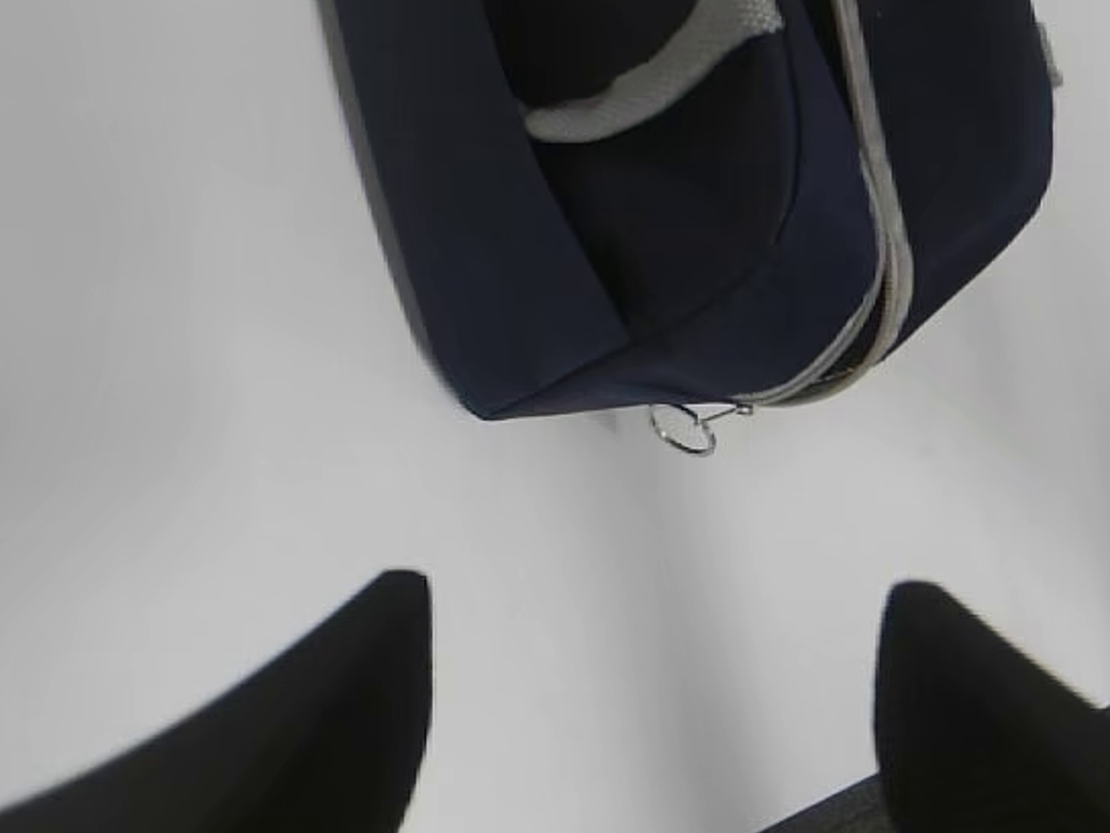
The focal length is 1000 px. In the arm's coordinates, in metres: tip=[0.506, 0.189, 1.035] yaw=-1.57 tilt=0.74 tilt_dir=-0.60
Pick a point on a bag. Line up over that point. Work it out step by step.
Bag: at (670, 194)
Where the gripper would land: (299, 661)
Offset right in the image ≈ 0.056 m
Offset up in the image ≈ 0.120 m
Image right, in the arm's axes = (cos(yaw), sin(yaw)) = (cos(-1.57), sin(-1.57)) = (0.001, -1.000)
Image up, in the arm's axes = (-sin(yaw), cos(yaw)) = (1.000, 0.001)
Move = offset right × image right + offset up × image up = 0.056 × (0.001, -1.000) + 0.120 × (1.000, 0.001) = (0.120, -0.056) m
New position = tip + move = (0.506, 0.189) + (0.120, -0.056) = (0.626, 0.133) m
Length of the move = √(0.120² + (-0.056)²) = 0.132 m
Lined up before moving (within 0.02 m)? 0.132 ≥ 0.02, so no
